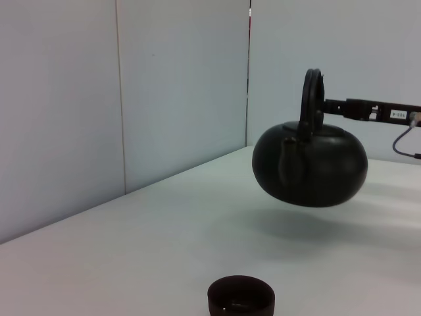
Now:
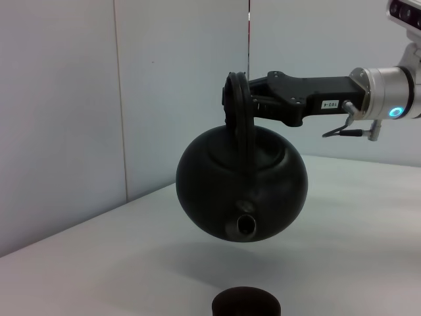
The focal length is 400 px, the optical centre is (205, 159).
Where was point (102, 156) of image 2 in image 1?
[102, 147]
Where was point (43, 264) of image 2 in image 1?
[40, 251]
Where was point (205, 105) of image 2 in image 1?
[206, 101]
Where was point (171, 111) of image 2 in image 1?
[171, 106]
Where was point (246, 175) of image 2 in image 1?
moved
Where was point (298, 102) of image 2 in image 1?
moved
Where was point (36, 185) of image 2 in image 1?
[35, 174]
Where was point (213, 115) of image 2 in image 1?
[213, 112]
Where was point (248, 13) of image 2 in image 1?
[252, 12]
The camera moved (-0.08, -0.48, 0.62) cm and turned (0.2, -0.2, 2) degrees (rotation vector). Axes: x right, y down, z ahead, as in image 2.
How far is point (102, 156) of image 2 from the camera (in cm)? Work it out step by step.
Same point in image 1: (102, 147)
Lens distortion: small
With the camera's turn undone = (102, 147) rotated by (-0.2, 0.2, -2) degrees = (103, 152)
Shift in y = 152 - 156 = -4 px, too small to triangulate
Depth by eye ≈ 58.6 cm
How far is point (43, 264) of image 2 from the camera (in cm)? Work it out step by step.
Same point in image 1: (40, 251)
Lens distortion: small
With the camera's turn undone = (40, 251) rotated by (-0.2, 0.2, -2) degrees = (45, 258)
Shift in y = 258 - 264 = -6 px, too small to triangulate
Depth by eye ≈ 44.2 cm
